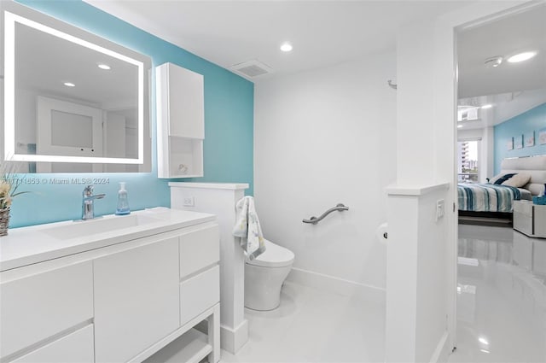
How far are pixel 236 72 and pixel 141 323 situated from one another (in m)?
2.39

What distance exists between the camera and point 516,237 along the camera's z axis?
15.0ft

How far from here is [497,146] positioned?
24.7 feet

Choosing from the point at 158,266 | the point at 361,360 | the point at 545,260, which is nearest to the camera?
the point at 158,266

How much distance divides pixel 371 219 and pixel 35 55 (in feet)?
8.78

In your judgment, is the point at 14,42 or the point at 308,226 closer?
the point at 14,42

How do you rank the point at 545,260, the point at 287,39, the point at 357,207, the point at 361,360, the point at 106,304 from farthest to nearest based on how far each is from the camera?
the point at 545,260
the point at 357,207
the point at 287,39
the point at 361,360
the point at 106,304

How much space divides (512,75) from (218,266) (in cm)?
394

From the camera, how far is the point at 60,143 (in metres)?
1.56

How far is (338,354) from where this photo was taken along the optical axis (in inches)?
67.9

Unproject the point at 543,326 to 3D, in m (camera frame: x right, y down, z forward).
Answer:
(2.03, 1.09, 1.96)

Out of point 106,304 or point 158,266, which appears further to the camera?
point 158,266

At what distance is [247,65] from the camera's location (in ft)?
8.45

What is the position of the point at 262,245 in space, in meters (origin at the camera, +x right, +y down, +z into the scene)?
(-0.07, 0.43, 1.76)

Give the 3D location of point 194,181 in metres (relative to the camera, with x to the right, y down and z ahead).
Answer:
(-0.72, 0.00, 2.42)

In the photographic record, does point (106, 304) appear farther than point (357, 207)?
No

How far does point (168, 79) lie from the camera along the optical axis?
1988mm

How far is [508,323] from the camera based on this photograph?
2.01 m

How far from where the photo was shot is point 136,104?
1934mm

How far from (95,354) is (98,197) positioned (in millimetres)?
909

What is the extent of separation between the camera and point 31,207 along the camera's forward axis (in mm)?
1433

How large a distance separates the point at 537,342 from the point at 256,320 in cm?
197

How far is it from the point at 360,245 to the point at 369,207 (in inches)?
15.1
